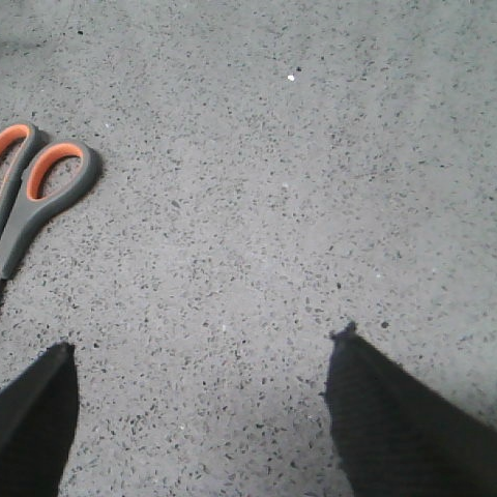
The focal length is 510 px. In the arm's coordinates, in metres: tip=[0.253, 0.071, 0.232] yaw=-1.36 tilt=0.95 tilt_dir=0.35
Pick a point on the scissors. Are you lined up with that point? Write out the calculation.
Scissors: at (6, 227)
Spot straight below the gripper: (264, 462)
Offset right in the image ≈ -0.132 m
Offset up in the image ≈ 0.128 m
Image right, in the arm's axes = (cos(yaw), sin(yaw)) = (cos(-1.36), sin(-1.36)) = (0.209, -0.978)
Image up, in the arm's axes = (-sin(yaw), cos(yaw)) = (0.978, 0.209)
Move = offset right × image right + offset up × image up = -0.132 × (0.209, -0.978) + 0.128 × (0.978, 0.209) = (0.098, 0.156) m
New position = tip + move = (0.253, 0.071) + (0.098, 0.156) = (0.351, 0.227) m
Length of the move = √(0.098² + 0.156²) = 0.184 m
Lined up (within 0.02 m)? 0.184 ≥ 0.02, so no
